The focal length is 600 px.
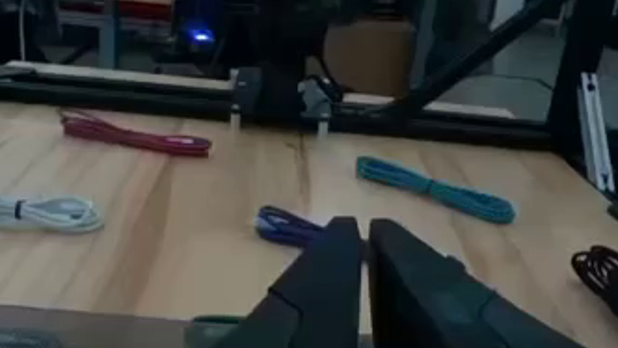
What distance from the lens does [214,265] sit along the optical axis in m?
0.45

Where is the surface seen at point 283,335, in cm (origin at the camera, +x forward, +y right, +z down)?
(6.5, -0.3, 1.7)

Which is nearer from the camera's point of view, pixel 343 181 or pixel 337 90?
pixel 343 181

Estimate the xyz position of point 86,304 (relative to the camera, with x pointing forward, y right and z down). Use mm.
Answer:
(395, -144, 84)

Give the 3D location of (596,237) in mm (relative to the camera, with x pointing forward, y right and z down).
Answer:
(566, 271, 59)

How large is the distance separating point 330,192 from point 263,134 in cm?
15.8

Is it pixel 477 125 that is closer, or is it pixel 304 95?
pixel 304 95

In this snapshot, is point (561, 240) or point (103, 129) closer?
point (561, 240)

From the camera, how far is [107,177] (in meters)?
0.56

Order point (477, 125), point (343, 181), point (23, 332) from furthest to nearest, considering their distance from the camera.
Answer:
point (477, 125), point (343, 181), point (23, 332)

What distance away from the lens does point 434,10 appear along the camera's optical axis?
237.7cm

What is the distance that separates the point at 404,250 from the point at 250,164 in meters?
0.54

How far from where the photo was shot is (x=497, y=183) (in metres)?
0.66

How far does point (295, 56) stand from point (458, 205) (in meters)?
0.27

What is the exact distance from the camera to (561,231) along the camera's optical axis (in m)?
0.57

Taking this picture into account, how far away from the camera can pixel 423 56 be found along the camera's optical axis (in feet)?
8.06

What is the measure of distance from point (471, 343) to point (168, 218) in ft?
1.53

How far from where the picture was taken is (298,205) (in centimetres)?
55.8

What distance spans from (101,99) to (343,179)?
32.7 centimetres

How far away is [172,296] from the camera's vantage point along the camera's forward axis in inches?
16.16

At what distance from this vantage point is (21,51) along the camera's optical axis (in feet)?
8.95

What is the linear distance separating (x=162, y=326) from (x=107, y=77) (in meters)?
0.55

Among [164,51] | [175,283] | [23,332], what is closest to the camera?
[23,332]
